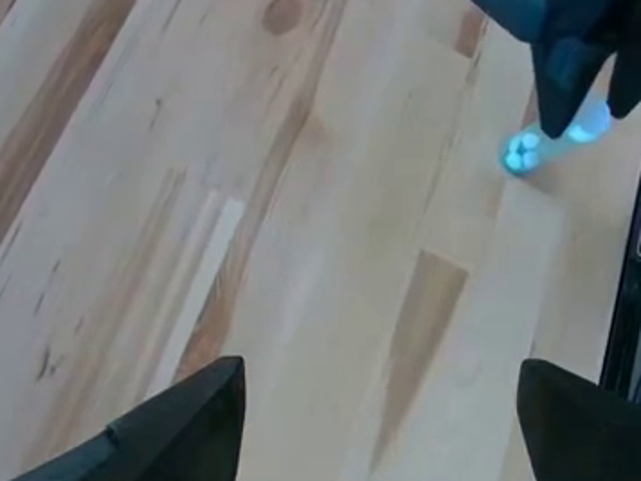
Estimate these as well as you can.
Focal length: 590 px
(1) The bottle at (530, 146): how far in front of the fingers, along the direction the hand points?
Solution: 24.1 cm
(2) For alignment with the bottle at (530, 146), what lateral step should the arm take?
Solution: 9.7 cm to the right
(3) From what the wrist cam shows, up or down to be dead-on the bottle at (530, 146)?
Solution: up
